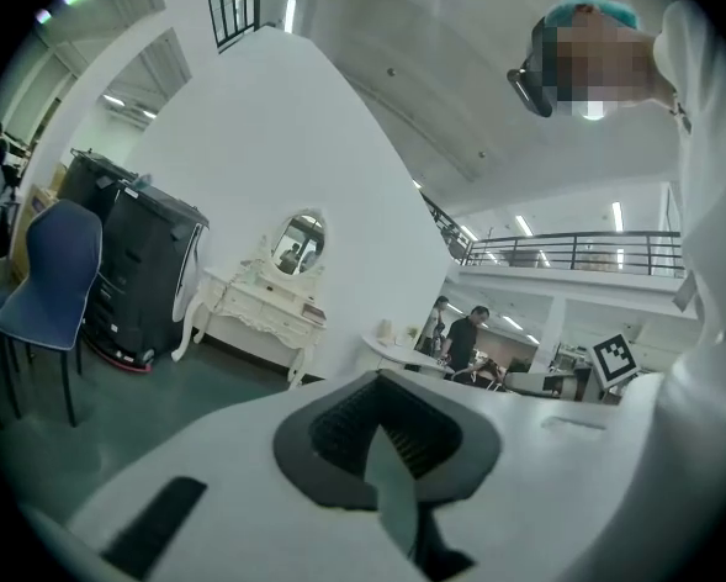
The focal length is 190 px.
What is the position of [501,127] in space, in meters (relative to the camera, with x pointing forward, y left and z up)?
(2.810, -3.227, 3.895)

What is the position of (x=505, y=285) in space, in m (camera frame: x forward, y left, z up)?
(3.200, -2.916, 0.092)

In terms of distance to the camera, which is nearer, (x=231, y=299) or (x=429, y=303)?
(x=231, y=299)

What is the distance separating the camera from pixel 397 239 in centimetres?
192.9

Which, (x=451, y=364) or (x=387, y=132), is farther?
(x=387, y=132)

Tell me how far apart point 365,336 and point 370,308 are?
0.998ft

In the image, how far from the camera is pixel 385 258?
1.912 m

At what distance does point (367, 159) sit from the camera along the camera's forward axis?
1678 millimetres

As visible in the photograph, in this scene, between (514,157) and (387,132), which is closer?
(514,157)

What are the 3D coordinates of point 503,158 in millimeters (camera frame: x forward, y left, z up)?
(3484, -3694, 3531)

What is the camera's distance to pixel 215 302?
1.083 m

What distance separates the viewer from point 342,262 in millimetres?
1765

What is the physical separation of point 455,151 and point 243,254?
584.6 centimetres

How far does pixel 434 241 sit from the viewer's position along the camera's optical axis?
2100 millimetres

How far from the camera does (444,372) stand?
6.002 ft

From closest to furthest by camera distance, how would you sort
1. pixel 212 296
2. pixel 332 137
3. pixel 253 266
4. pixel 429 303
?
pixel 212 296
pixel 253 266
pixel 332 137
pixel 429 303

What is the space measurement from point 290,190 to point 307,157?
375 millimetres

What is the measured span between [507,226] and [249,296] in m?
7.380

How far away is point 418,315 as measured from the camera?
2.173m

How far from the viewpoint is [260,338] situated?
1.628 m

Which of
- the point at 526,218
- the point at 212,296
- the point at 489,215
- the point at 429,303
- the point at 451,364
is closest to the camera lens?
the point at 212,296

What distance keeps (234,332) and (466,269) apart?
4510mm

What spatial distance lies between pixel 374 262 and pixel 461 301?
5.066 m
